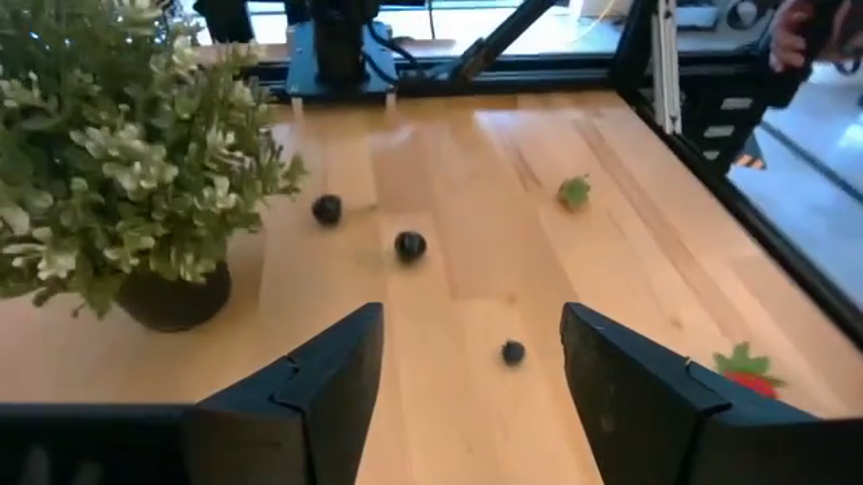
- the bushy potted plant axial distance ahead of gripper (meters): 0.077
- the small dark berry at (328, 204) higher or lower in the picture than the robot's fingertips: higher
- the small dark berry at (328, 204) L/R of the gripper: left
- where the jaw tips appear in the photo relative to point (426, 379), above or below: above
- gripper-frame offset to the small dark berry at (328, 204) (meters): 0.101 to the left, 0.036 down, 0.260 forward
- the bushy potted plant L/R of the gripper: left
